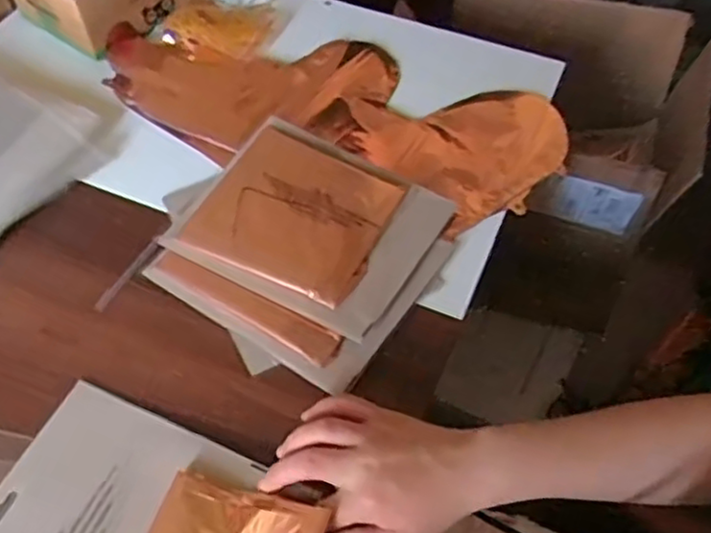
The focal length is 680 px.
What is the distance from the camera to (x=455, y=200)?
0.608m

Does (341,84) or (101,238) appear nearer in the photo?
(101,238)

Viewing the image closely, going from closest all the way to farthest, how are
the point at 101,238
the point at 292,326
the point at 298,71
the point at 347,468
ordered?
the point at 347,468, the point at 292,326, the point at 101,238, the point at 298,71

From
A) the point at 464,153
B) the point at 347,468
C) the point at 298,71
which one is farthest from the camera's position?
the point at 298,71

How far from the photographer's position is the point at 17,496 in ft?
1.470

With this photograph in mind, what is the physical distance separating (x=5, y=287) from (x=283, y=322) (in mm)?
231

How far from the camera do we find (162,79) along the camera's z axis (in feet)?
2.271

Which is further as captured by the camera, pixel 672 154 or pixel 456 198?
pixel 672 154

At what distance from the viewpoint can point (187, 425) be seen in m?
0.485

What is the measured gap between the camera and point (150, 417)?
0.478 metres

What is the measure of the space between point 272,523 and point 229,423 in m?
0.088

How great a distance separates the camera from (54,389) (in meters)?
0.501

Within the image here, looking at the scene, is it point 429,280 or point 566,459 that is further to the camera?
point 429,280

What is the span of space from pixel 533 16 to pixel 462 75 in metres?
0.299

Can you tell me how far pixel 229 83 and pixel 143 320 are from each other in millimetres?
289

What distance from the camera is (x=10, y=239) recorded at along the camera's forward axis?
0.576m

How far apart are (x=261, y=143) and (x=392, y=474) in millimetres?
329

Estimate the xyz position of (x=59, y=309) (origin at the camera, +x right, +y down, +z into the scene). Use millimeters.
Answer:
(-233, 34, 539)

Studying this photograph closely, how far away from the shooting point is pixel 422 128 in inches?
25.58

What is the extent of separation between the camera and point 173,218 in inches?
23.23

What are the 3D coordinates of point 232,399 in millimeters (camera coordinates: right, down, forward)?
(-89, 97, 495)

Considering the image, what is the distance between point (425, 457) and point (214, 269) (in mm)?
231

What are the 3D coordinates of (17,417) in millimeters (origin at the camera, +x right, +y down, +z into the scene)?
(-240, 107, 485)
